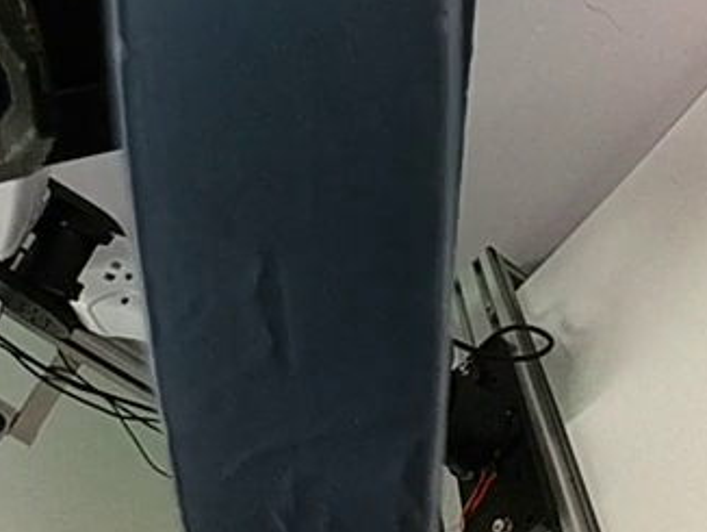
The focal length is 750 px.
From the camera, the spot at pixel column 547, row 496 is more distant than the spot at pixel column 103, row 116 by 266 millimetres.
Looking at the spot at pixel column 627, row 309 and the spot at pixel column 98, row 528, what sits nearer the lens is the spot at pixel column 627, row 309.
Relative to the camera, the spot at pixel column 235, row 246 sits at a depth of 46 millimetres.
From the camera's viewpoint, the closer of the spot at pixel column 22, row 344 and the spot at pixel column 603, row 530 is the spot at pixel column 603, row 530.
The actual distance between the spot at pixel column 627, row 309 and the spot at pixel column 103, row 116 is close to 429 millimetres.
